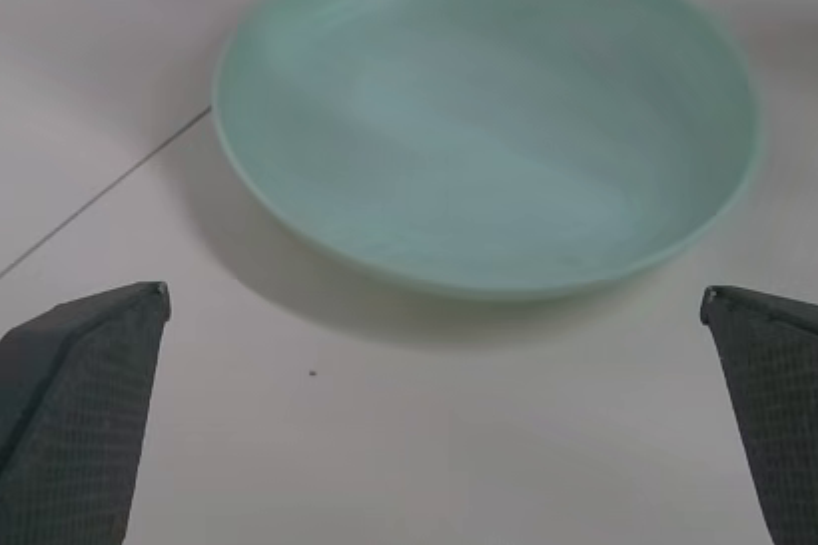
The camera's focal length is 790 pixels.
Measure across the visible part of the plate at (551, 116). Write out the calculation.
Actual size ≈ 18.7 cm
Endpoints: (214, 116), (759, 116)
Apparent size = 759 − 214 = 545 px
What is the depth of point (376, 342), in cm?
24.1
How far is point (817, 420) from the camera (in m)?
0.079
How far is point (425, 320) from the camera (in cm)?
24.6
